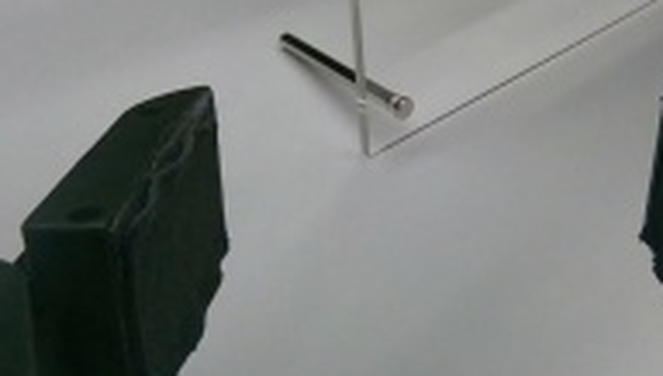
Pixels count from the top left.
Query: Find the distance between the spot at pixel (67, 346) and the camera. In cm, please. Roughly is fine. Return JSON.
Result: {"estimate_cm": 8}
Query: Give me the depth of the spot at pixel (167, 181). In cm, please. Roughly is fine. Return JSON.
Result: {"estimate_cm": 8}
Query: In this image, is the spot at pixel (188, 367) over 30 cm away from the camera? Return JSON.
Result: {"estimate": false}
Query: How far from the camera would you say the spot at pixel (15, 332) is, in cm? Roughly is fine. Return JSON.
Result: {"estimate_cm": 7}
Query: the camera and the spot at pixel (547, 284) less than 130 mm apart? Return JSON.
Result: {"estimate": false}
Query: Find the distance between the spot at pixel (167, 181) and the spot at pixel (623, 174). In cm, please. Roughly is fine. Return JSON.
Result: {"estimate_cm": 21}
